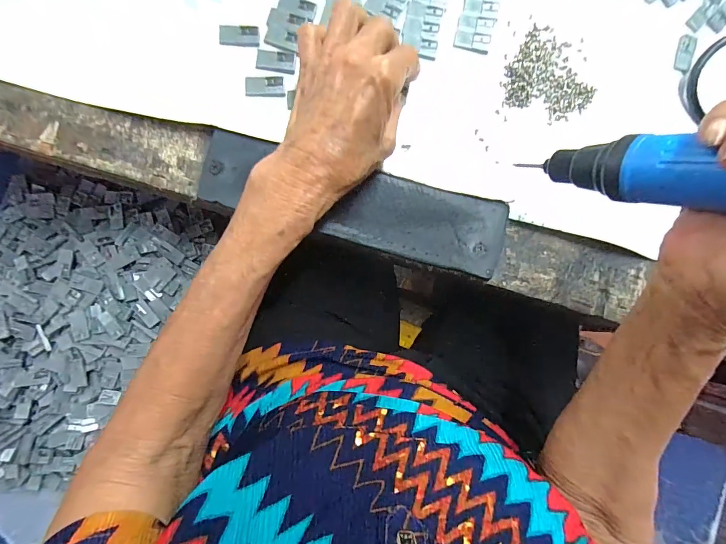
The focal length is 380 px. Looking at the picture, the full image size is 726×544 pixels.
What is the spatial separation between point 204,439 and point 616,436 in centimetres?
25.5

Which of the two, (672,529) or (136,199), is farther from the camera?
(672,529)

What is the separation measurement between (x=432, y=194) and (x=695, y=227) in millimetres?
145

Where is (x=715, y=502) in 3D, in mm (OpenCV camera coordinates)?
(820, 538, 875)

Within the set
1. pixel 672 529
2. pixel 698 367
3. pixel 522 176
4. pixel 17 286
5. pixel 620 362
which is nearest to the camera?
pixel 698 367

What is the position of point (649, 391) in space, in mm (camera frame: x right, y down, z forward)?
(154, 65, 202)

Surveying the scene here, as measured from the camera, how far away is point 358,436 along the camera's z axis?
0.240m

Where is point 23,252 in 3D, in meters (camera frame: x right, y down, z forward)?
(-0.348, -0.020, 0.386)

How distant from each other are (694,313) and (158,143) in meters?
0.325

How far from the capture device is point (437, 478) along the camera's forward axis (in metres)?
0.229

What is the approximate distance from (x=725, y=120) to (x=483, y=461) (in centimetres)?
20.9

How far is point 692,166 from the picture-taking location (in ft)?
0.522

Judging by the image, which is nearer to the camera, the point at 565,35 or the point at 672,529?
the point at 565,35

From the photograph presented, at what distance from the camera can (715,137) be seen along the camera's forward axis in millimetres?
146

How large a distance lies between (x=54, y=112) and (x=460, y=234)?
29.2cm

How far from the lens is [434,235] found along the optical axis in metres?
0.268

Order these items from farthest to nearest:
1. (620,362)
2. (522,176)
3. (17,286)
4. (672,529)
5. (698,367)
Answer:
1. (672,529)
2. (17,286)
3. (522,176)
4. (620,362)
5. (698,367)

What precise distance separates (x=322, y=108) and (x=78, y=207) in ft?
1.105

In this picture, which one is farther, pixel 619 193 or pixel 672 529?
pixel 672 529

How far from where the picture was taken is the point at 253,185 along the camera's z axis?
0.215 meters

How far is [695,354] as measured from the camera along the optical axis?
0.177 m

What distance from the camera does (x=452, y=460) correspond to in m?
0.235

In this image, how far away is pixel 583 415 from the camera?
0.240 m
